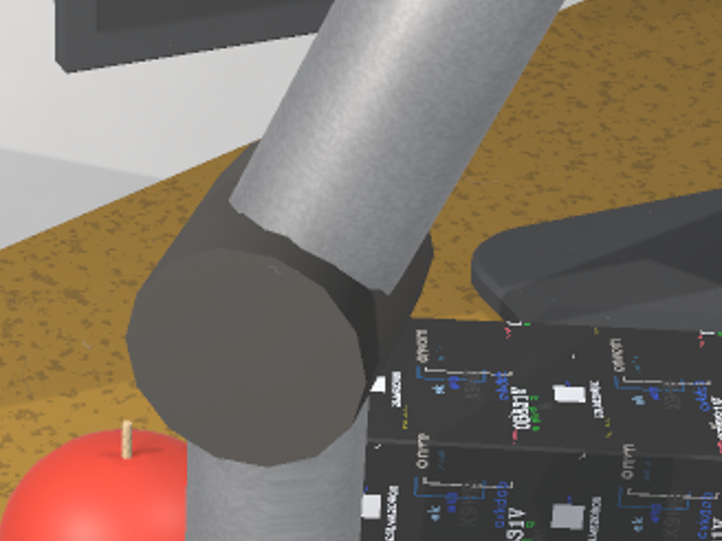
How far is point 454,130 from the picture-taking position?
56.1cm

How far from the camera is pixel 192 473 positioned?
0.62m

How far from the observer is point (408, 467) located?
2.394ft

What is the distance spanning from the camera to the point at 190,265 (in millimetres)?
576

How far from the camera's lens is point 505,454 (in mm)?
727

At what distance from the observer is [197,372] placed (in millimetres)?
588

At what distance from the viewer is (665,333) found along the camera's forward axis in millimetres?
780
